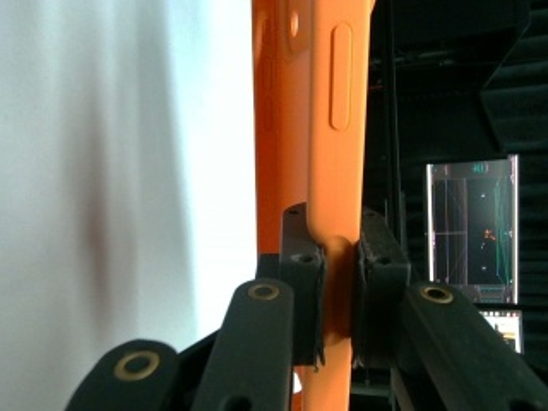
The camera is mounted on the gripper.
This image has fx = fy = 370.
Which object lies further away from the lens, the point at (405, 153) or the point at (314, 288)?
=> The point at (405, 153)
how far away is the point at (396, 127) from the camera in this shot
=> ~101.6 cm
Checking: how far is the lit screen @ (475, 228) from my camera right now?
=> ~123.5 cm
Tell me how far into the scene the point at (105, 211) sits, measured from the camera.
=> ~14.6 cm
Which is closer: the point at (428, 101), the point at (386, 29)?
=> The point at (386, 29)
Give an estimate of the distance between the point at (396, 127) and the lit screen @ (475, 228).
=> ~50.5 cm
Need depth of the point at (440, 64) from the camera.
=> ~138.6 cm
